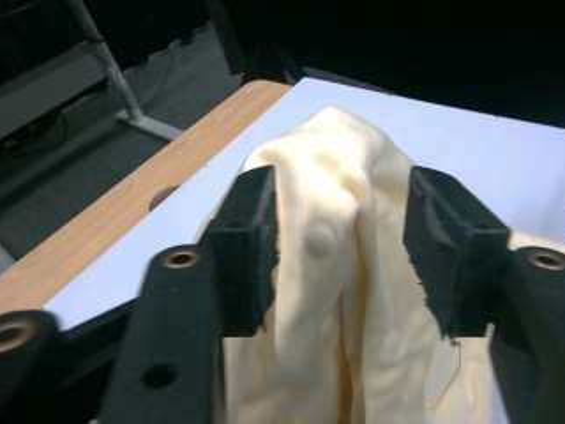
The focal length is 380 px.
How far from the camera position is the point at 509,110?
3.124 ft

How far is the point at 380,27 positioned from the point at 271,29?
447mm

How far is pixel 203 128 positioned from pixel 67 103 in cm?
146.9

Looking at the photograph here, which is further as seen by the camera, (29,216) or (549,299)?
(29,216)

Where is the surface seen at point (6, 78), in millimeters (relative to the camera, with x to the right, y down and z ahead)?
(-1011, -491, 1494)

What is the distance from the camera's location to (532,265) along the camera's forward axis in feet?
0.22

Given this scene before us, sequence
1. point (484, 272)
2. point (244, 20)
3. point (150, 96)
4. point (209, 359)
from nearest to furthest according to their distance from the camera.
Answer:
point (209, 359)
point (484, 272)
point (244, 20)
point (150, 96)

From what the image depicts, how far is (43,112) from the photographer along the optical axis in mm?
1530

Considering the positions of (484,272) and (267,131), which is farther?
(267,131)

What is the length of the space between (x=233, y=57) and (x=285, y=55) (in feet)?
0.61

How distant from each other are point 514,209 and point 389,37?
3.111 feet

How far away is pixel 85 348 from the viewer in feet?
0.23

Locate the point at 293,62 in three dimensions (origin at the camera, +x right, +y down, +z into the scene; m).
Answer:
(0.045, -0.559, 1.435)

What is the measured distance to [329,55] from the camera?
132.3cm

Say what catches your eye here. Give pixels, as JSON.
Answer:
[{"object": "cloth", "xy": [339, 283]}]

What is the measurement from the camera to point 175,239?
14.22 inches

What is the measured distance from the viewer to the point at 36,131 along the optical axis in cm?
185.2

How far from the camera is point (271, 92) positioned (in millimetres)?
549
